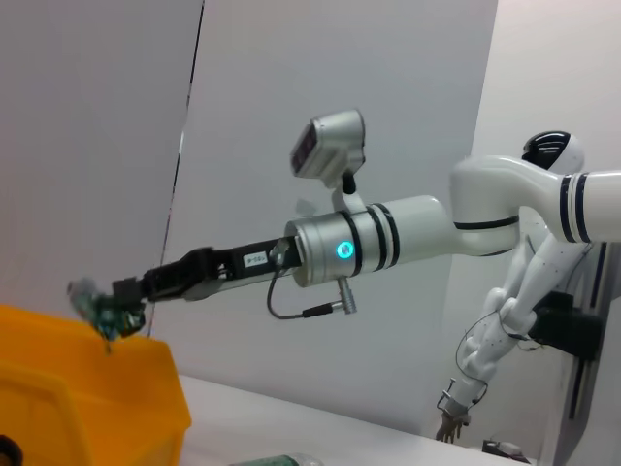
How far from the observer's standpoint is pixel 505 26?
7.447 feet

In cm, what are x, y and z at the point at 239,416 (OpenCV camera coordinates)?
(-7.7, 21.2, 69.9)

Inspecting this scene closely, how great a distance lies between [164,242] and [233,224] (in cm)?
10.8

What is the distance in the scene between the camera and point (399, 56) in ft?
2.527

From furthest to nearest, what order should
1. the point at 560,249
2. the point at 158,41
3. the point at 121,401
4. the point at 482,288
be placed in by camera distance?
1. the point at 482,288
2. the point at 560,249
3. the point at 158,41
4. the point at 121,401

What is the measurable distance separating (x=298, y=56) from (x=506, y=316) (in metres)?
1.237

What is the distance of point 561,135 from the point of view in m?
1.887

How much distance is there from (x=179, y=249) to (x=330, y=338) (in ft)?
0.812

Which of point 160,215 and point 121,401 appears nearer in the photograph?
point 121,401

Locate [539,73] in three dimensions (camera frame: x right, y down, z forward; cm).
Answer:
(88.3, -61.1, 223.8)

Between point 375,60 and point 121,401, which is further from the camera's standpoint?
point 375,60

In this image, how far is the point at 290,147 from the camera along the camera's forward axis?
2.631 feet

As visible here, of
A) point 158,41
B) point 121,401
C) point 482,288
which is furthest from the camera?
point 482,288

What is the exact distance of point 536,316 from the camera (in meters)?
1.757

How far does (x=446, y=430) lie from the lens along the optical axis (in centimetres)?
193.8

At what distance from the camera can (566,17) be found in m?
2.222

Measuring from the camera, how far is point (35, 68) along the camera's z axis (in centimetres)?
55.8

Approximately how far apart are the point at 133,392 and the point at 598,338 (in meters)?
1.658

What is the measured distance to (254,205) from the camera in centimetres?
81.3

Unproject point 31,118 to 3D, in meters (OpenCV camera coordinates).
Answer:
(-0.257, -0.111, 0.563)

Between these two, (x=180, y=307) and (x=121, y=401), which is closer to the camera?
(x=121, y=401)

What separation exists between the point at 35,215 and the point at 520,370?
2.095 meters

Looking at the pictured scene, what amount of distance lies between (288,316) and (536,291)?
1173mm
